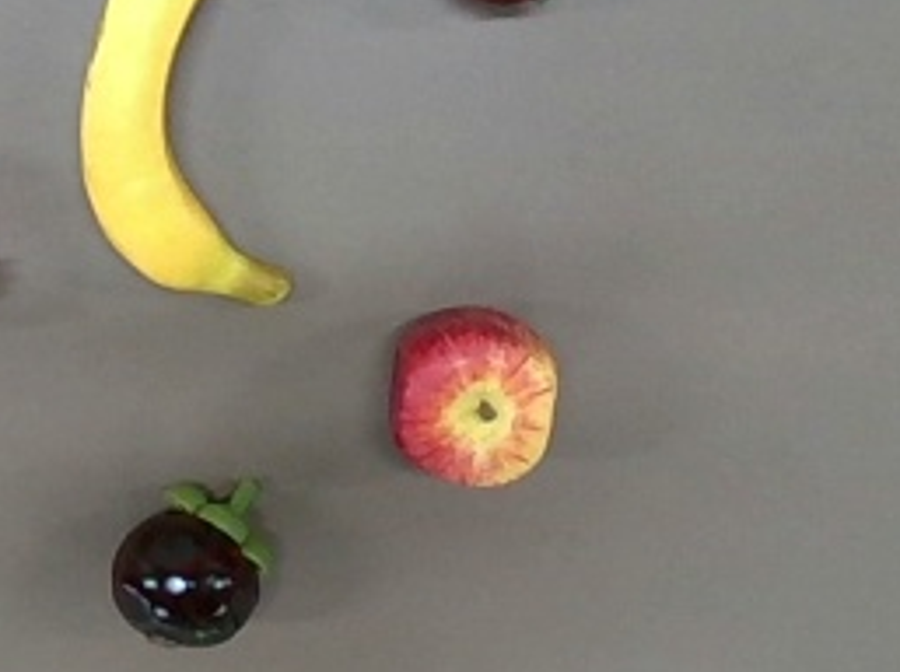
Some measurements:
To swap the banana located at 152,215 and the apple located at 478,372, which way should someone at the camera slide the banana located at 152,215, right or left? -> right
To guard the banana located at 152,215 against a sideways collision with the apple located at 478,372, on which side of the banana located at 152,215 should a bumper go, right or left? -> right
